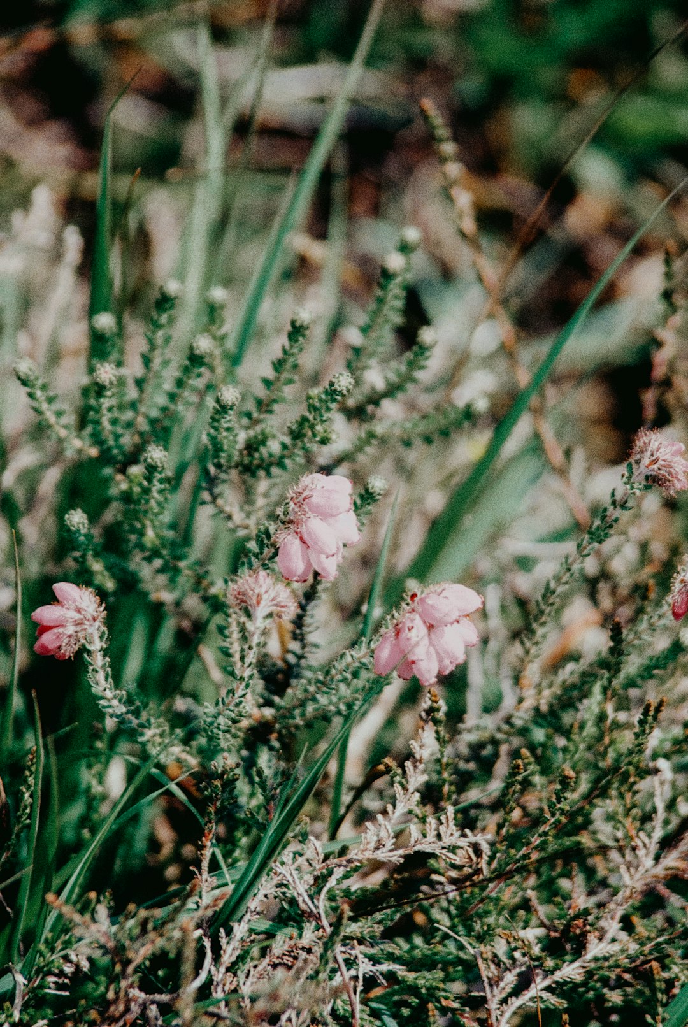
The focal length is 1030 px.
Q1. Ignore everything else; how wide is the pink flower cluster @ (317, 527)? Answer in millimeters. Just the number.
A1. 12

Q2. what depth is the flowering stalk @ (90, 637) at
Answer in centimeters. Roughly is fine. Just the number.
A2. 17

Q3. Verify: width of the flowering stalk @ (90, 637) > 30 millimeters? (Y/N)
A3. N

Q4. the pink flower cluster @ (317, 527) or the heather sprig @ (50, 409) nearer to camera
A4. pink flower cluster

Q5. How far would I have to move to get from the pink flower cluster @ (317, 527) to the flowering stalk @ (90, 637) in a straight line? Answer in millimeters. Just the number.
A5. 42

